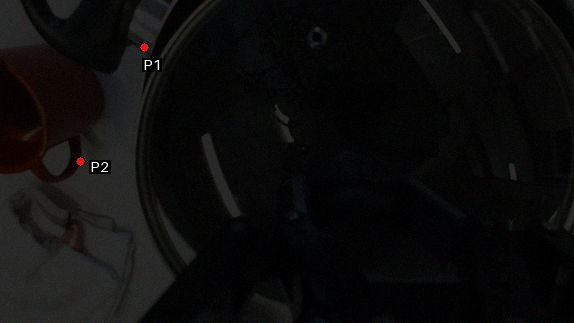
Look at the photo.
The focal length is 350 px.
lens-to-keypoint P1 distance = 0.195m
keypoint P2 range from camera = 0.318m
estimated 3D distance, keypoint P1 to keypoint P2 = 0.175m
